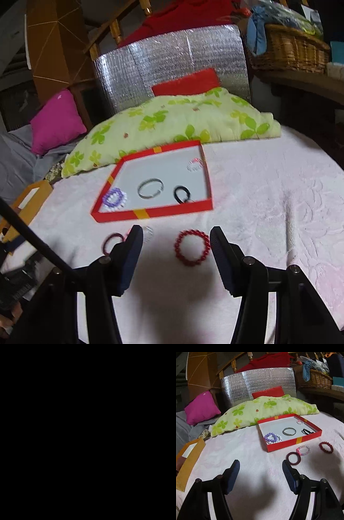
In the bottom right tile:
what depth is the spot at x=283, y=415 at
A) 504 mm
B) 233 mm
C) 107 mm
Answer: A)
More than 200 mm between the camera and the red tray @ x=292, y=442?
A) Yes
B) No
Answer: A)
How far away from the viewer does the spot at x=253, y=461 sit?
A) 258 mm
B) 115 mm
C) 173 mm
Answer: A)
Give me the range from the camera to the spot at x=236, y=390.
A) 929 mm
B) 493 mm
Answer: A)
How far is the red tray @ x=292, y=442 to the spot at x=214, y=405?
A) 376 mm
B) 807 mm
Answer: B)
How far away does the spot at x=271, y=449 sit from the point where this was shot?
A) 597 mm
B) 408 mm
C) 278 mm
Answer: C)
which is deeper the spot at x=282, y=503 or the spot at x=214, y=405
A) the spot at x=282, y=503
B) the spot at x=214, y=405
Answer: B)
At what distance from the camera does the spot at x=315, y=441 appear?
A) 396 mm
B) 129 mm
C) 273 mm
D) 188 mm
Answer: C)
